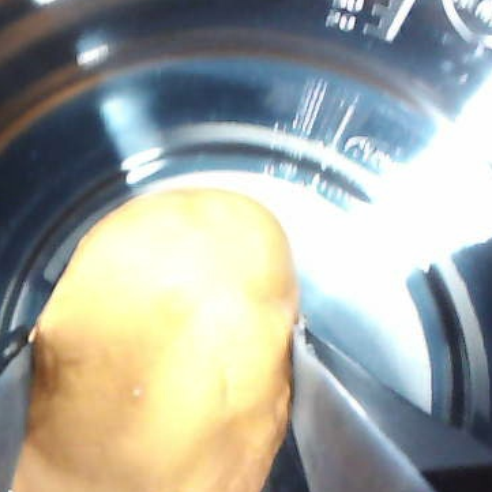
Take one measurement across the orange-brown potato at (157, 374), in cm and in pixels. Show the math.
Actual size: about 5.5 cm
Endpoints: (35, 357), (290, 394)
Apparent size = sqrt((290 - 35)^2 + (394 - 357)^2) = 258 px
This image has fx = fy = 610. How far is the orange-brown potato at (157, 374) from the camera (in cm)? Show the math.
Depth = focal length * actual size / apparent size = 610 * 5.5 / 258 = 13.0 cm
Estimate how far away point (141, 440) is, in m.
0.12
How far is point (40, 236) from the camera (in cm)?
19.1
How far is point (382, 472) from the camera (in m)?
0.09
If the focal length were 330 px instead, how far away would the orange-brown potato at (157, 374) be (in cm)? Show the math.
Depth = focal length * actual size / apparent size = 330 * 5.5 / 258 = 7.0 cm
